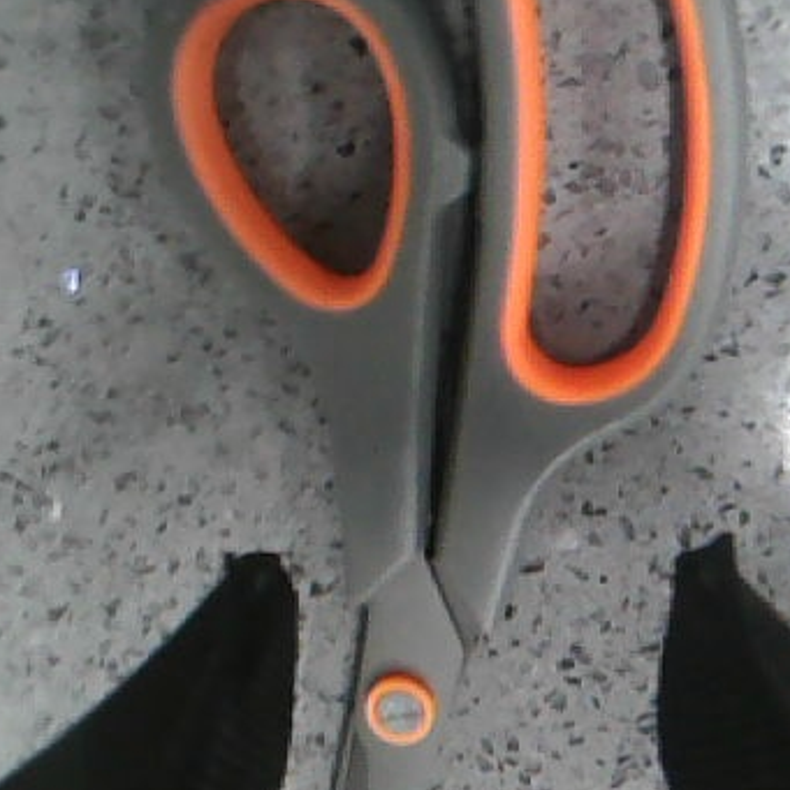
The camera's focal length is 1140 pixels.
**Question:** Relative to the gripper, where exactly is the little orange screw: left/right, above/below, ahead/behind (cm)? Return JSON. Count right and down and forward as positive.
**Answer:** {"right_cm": -1.1, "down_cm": 4.4, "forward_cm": 4.3}

